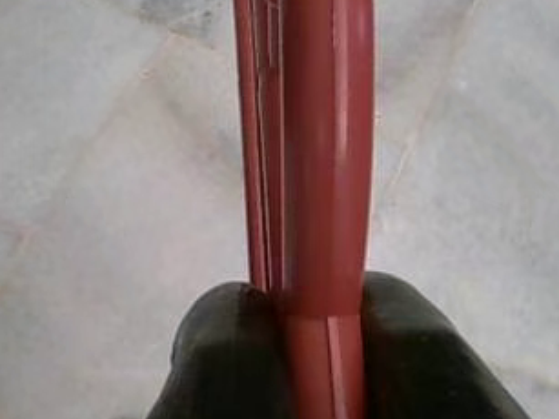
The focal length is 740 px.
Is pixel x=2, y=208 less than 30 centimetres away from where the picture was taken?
No

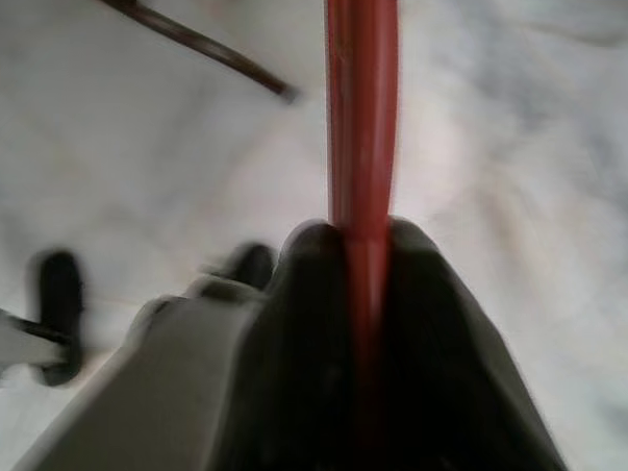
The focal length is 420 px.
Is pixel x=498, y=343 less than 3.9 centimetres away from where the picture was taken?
No

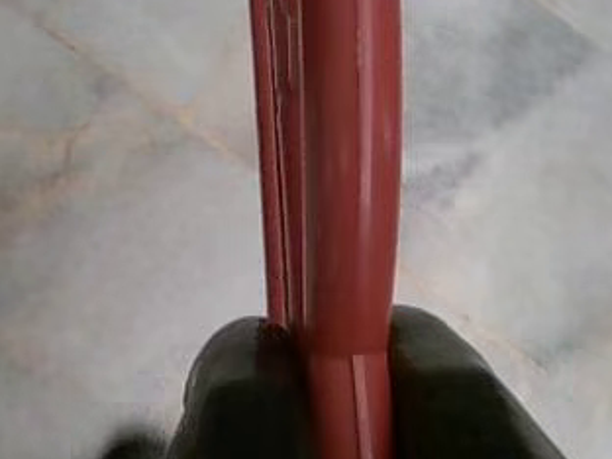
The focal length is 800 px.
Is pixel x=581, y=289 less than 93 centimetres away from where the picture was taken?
Yes

